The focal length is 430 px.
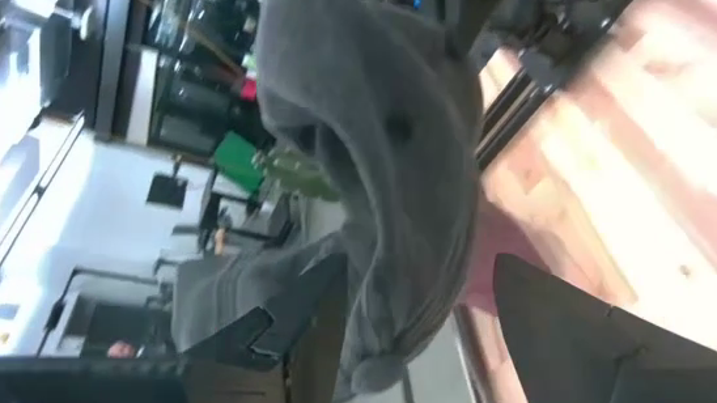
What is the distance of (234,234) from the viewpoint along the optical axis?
13.449 feet

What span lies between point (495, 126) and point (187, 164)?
4463 millimetres

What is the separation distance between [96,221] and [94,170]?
0.554 meters

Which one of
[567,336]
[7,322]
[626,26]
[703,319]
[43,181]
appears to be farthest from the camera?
[43,181]

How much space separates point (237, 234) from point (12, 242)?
5.815 feet

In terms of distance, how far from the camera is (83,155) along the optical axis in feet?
14.045

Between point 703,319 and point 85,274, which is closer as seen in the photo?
point 703,319

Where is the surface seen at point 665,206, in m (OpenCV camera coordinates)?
(0.323, 0.005, 0.424)

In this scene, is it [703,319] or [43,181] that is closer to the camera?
[703,319]

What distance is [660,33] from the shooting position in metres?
0.475

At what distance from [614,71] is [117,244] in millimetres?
4322

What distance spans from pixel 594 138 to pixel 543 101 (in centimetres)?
12.4

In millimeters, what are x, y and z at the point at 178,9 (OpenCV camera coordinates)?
(-1827, -1956, 4411)

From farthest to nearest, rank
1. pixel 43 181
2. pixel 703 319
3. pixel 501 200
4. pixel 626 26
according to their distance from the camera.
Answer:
pixel 43 181 → pixel 501 200 → pixel 626 26 → pixel 703 319

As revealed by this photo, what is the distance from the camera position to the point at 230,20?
14.913 feet

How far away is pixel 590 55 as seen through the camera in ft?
1.842

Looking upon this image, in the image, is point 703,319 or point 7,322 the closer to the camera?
point 703,319

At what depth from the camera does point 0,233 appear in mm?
3670

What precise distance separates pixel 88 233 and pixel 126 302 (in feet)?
2.444

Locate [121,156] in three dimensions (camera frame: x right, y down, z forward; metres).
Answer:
(-2.390, -0.456, 4.413)

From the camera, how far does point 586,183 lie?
1.701 feet

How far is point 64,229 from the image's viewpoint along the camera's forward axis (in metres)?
3.887

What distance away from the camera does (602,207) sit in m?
0.491
